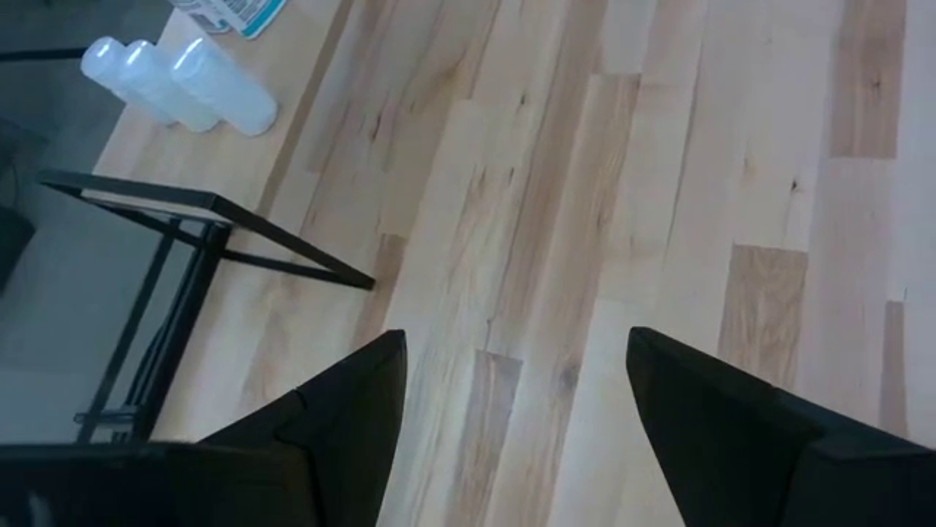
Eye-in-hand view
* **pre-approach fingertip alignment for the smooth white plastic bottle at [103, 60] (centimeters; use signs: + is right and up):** -26.2, 7.9
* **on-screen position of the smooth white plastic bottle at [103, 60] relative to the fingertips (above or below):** above
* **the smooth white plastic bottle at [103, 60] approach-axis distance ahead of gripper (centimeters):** 25.0
